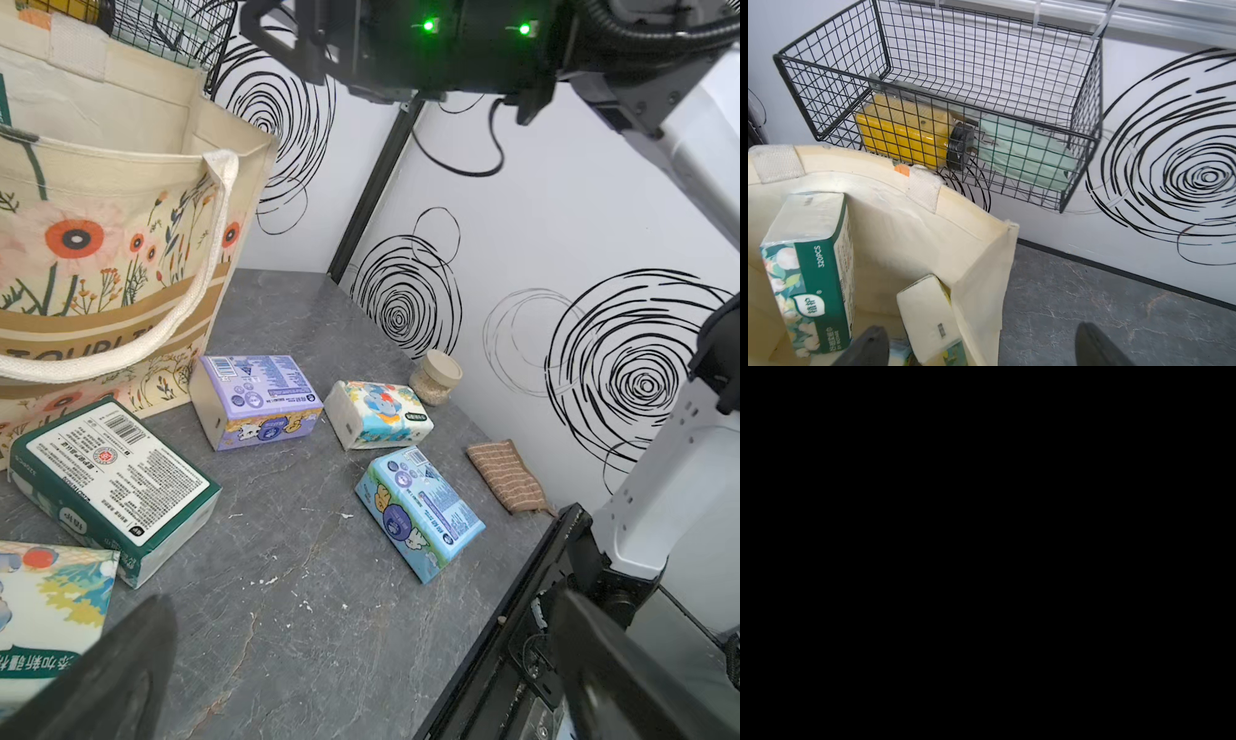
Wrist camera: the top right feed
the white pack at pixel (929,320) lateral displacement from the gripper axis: Left by 6.2 cm.
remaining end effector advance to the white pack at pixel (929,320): 14.5 cm.
